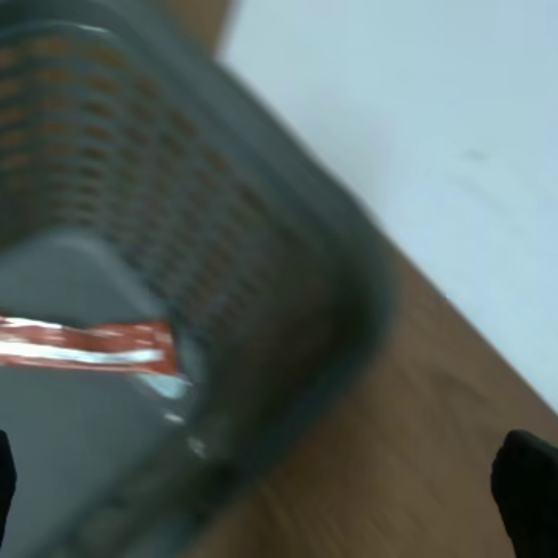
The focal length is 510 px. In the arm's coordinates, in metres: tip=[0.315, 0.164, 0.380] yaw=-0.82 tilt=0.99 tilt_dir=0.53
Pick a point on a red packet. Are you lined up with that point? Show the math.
Red packet: pixel (2, 340)
Going straight down, the gripper lands at: (107, 527)
Error right in the picture ≈ -0.105 m
Error up in the picture ≈ 0.137 m
Picture right, in the arm's axes = (cos(yaw), sin(yaw)) = (cos(-0.82), sin(-0.82)) = (0.682, -0.731)
Picture up, in the arm's axes = (-sin(yaw), cos(yaw)) = (0.731, 0.682)
Move = error right · picture right + error up · picture up = -0.105 · (0.682, -0.731) + 0.137 · (0.731, 0.682) = (0.029, 0.170) m
New position = tip + move = (0.315, 0.164) + (0.029, 0.170) = (0.344, 0.334) m
Distance to move = √(0.029² + 0.170²) = 0.172 m
Lined up (within 0.02 m)? 0.172 ≥ 0.02, so no
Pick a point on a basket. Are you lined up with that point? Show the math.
Basket: pixel (19, 161)
Going straight down, the gripper lands at: (107, 527)
Error right in the picture ≈ -0.109 m
Error up in the picture ≈ 0.245 m
Picture right, in the arm's axes = (cos(yaw), sin(yaw)) = (cos(-0.82), sin(-0.82)) = (0.682, -0.731)
Picture up, in the arm's axes = (-sin(yaw), cos(yaw)) = (0.731, 0.682)
Move = error right · picture right + error up · picture up = -0.109 · (0.682, -0.731) + 0.245 · (0.731, 0.682) = (0.105, 0.247) m
New position = tip + move = (0.315, 0.164) + (0.105, 0.247) = (0.420, 0.411) m
Distance to move = √(0.105² + 0.247²) = 0.268 m
Lined up (within 0.02 m)? 0.268 ≥ 0.02, so no
